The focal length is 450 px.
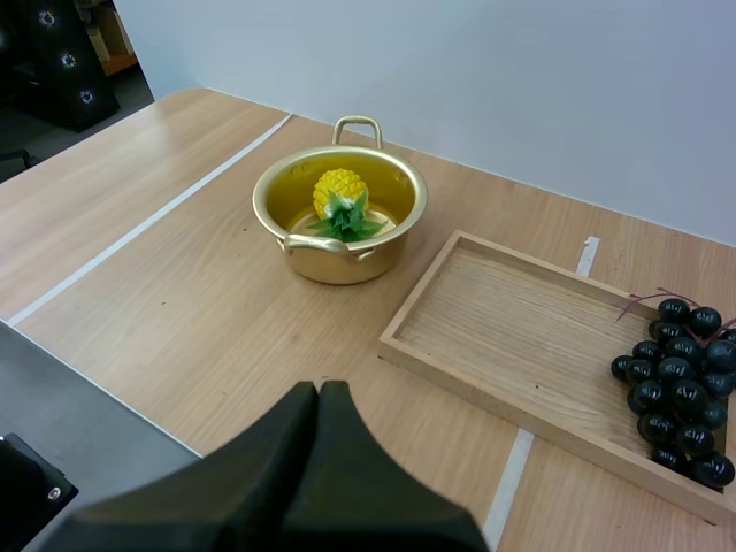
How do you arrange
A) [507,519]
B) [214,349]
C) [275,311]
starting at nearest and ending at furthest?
[507,519] → [214,349] → [275,311]

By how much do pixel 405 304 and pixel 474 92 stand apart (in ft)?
0.911

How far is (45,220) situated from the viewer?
0.509 meters

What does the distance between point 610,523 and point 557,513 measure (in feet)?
0.113

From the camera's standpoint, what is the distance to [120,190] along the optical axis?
54.8cm

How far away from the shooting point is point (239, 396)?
0.361 metres

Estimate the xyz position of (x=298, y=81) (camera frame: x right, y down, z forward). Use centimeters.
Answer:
(-10.2, -28.2, 62.6)

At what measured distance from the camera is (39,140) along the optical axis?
195.0 centimetres

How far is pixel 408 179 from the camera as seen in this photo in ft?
1.465

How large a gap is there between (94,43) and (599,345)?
8.405ft

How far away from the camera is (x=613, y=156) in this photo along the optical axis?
47.7 cm

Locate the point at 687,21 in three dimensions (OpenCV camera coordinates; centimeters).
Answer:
(26.7, -21.9, 37.3)

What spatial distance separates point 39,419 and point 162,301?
102.8 cm

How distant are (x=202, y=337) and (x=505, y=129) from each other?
402 mm

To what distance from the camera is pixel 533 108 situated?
48.7 centimetres

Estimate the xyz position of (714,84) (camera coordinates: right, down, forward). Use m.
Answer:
(0.305, -0.174, 0.392)

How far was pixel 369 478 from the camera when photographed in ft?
0.215

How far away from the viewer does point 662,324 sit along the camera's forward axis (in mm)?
352

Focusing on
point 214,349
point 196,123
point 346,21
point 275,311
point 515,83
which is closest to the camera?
point 214,349

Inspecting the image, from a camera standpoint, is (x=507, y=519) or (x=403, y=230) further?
(x=403, y=230)

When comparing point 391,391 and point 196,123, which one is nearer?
point 391,391

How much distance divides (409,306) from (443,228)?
14.2cm
